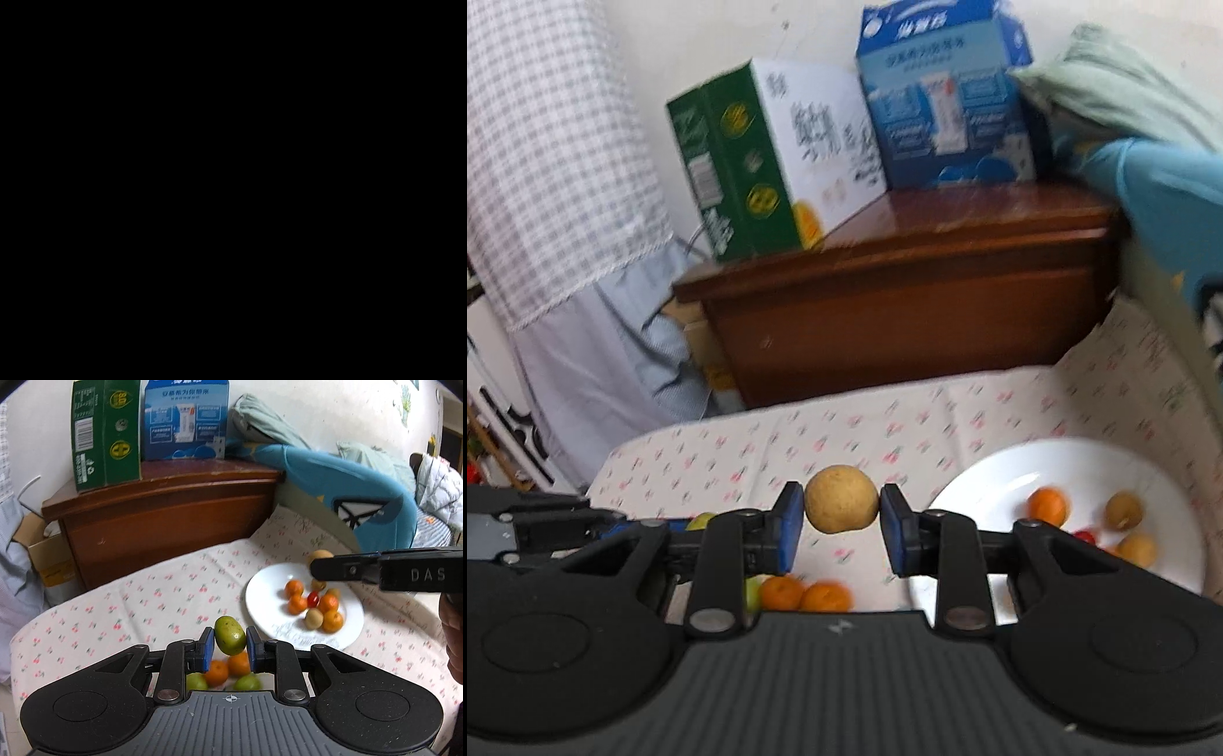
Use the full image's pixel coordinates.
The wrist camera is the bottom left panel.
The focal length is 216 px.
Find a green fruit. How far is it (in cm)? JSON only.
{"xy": [229, 638], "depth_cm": 14.6}
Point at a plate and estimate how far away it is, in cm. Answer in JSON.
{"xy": [261, 594], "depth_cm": 34.9}
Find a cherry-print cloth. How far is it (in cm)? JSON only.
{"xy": [145, 600], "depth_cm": 32.3}
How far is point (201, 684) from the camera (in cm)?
21.3
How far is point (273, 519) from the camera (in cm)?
48.0
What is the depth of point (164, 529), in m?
0.391
